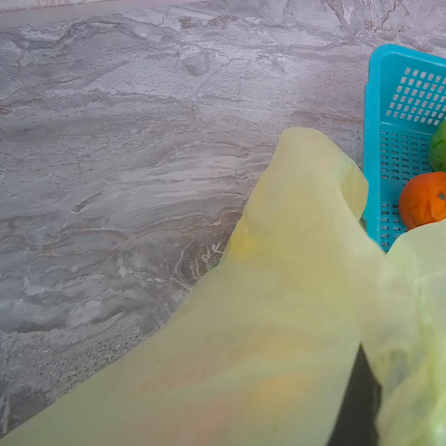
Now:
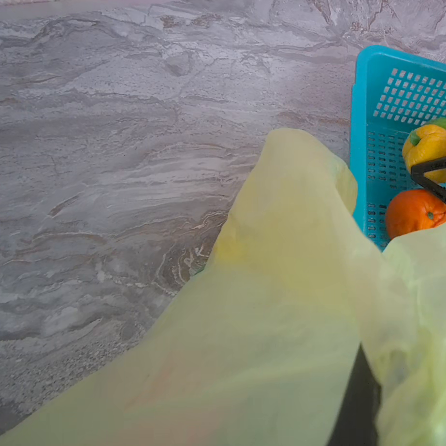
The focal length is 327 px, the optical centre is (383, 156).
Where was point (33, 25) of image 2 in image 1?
[58, 28]
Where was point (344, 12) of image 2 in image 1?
[357, 11]
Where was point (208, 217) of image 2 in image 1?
[224, 214]
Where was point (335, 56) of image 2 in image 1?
[348, 55]
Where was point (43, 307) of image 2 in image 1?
[68, 300]
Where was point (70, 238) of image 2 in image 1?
[93, 234]
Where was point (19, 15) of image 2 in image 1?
[45, 18]
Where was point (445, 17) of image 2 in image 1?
out of view
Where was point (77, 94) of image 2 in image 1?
[99, 94]
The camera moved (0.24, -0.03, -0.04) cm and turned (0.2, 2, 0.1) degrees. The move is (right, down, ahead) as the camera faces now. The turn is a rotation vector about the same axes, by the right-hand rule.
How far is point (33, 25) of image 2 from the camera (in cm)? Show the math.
Same point in image 1: (58, 28)
Lens distortion: small, but non-square pixels can throw off triangulation
Depth ~ 35.0 cm
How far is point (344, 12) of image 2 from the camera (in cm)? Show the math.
Same point in image 1: (357, 11)
Lens distortion: small, but non-square pixels can throw off triangulation
Depth ~ 53.8 cm
